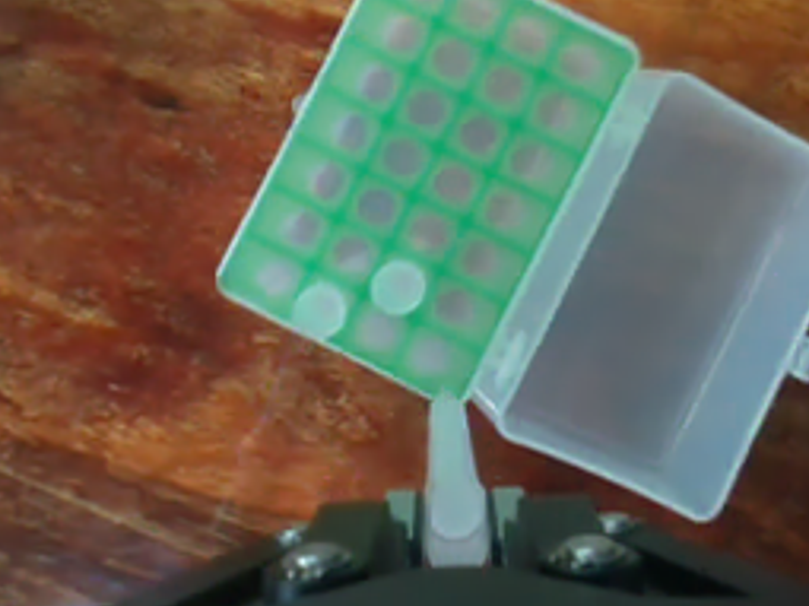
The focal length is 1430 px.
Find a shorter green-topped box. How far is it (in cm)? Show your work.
Pixel: (544, 230)
Edges: (477, 397), (640, 70)
Apparent span = √((640 − 477)² + (397 − 70)²) = 365 px
Real span ≈ 11.3 cm
Distance = focal length × real span ÷ apparent span = 1430 × 11.3 ÷ 365 = 44.3 cm
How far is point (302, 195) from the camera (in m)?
0.44
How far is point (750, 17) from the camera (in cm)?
56.6
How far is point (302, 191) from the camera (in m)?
0.44
